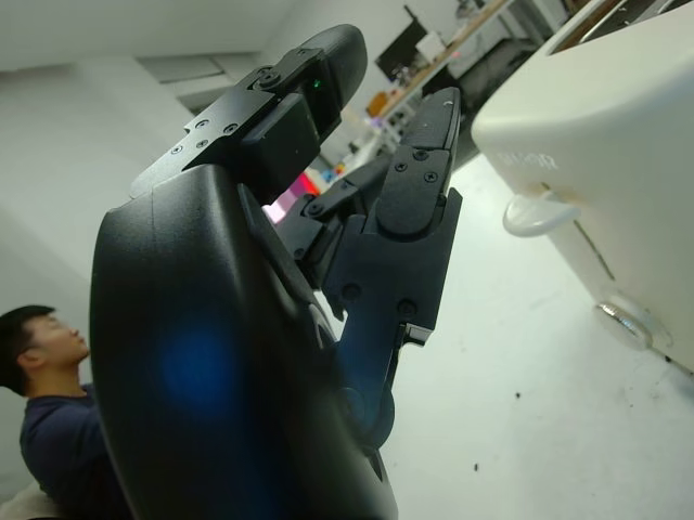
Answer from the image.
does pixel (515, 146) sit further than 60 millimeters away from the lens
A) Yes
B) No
A

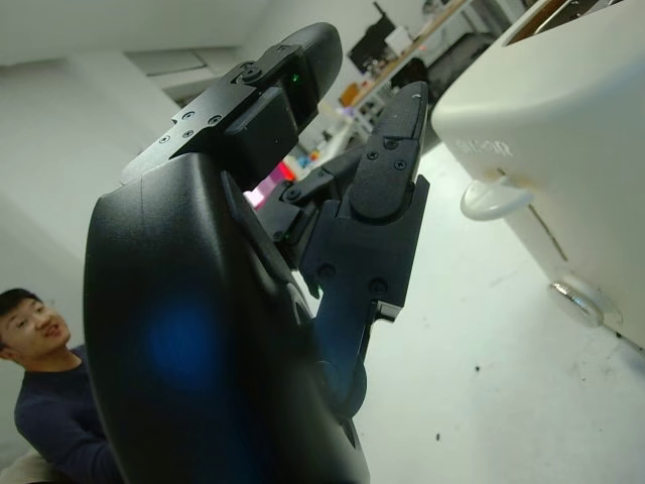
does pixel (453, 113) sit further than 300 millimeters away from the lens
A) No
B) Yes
A

